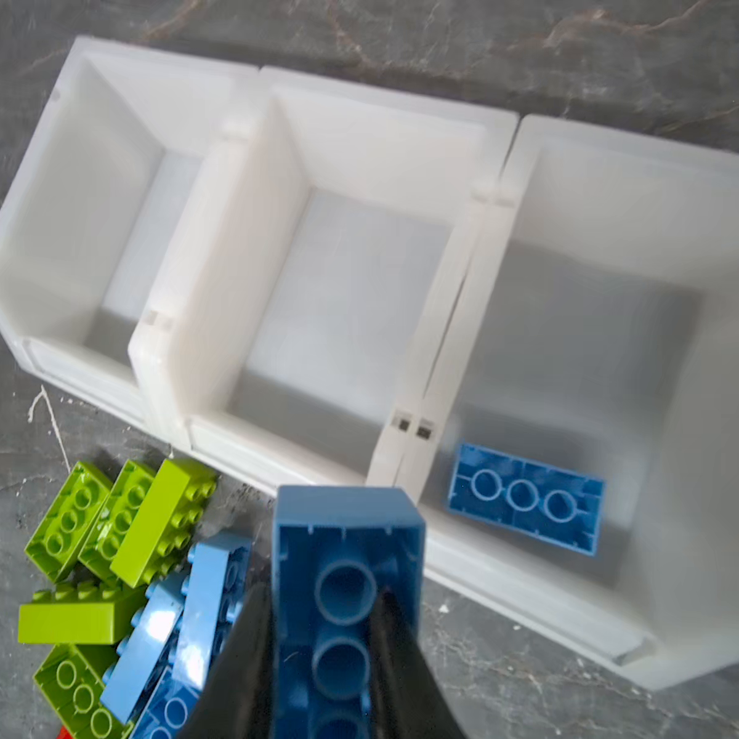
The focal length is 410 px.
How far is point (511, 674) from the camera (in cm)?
20.2
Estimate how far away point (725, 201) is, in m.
0.149
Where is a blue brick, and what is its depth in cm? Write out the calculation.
Location: (529, 496)
Edge pixels: (519, 530), (538, 462)
Apparent size = sqrt((538 - 519)**2 + (530 - 462)**2) = 71 px
Real size ~ 3.1 cm
Distance from the camera = focal length * real size / apparent size = 410 * 3.1 / 71 = 17.9 cm
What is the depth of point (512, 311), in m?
0.223
